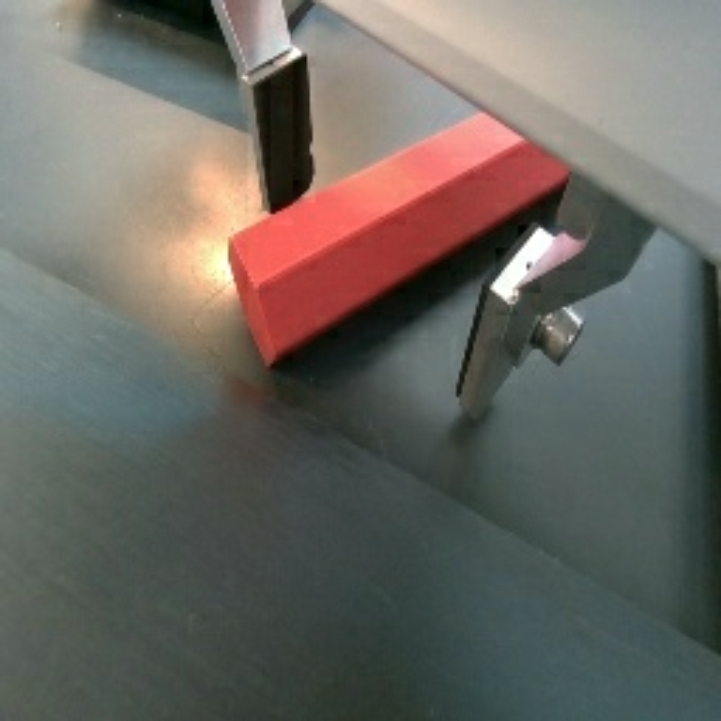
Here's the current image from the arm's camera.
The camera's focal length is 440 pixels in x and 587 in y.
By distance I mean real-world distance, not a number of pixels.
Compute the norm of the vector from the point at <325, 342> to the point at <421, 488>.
approx. 5.3 cm
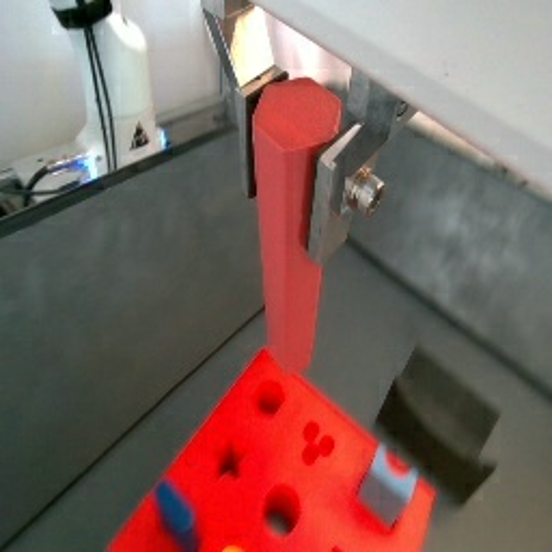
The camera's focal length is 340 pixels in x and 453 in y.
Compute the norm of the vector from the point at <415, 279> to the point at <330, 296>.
approx. 15.8 cm
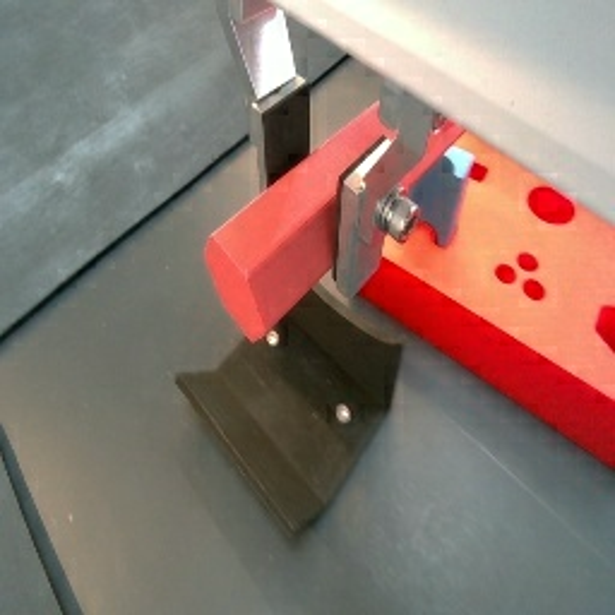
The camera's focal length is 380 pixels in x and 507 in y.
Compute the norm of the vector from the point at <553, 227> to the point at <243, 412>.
approx. 26.5 cm
